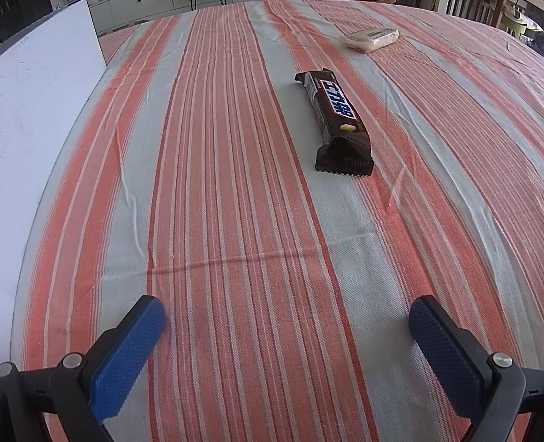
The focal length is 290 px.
**Let me know the depth of the dark brown chocolate bar seen at 336,123.**
15cm

**Let me know the depth of the spot at 76,335.**
11cm

**Let me know the depth of the spot at 461,169.**
16cm

**Let me know the depth of the pale yellow wrapped snack seen at 372,37.**
25cm

**Let me know the depth of the spot at 452,280.**
11cm

**Let me know the depth of the spot at 260,217.**
14cm

**which is deeper the spot at 336,160 or the spot at 108,2**
The spot at 108,2

**From the camera, how far is the spot at 276,192?**
15cm

